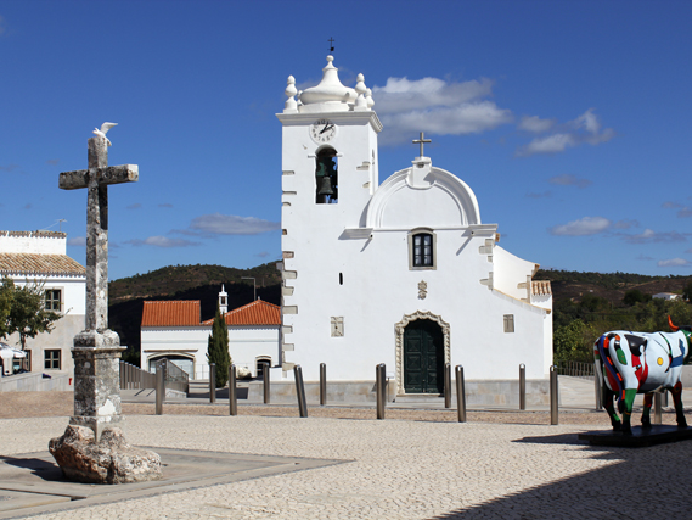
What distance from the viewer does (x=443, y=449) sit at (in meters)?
10.4

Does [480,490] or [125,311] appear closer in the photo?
[480,490]

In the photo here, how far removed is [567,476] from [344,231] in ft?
44.1

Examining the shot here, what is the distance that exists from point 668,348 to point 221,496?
641 cm

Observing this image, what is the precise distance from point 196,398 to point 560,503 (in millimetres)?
17807

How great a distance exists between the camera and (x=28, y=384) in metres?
23.7

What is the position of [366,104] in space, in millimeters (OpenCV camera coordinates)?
(564, -4239, 21338)

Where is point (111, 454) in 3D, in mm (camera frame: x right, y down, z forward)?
(-2347, 1946, 7872)

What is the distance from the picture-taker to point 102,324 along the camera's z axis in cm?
881

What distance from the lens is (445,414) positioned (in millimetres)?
15826

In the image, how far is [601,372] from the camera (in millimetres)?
10253

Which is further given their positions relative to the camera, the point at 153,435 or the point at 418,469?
the point at 153,435

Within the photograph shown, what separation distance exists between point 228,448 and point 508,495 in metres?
4.82

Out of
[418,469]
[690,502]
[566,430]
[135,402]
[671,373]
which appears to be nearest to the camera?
[690,502]

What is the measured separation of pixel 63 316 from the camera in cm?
3379

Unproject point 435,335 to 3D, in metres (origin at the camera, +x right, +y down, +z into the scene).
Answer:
(2.34, 1.96, 20.35)

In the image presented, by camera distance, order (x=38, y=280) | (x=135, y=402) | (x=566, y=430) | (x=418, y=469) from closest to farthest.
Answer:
(x=418, y=469)
(x=566, y=430)
(x=135, y=402)
(x=38, y=280)

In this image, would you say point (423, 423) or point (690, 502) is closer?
point (690, 502)

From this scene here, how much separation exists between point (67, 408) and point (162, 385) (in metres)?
2.84

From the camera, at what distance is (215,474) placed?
8.33 metres

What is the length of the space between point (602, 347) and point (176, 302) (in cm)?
4039

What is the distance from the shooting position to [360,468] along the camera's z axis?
8.86 meters

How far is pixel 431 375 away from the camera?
20316mm
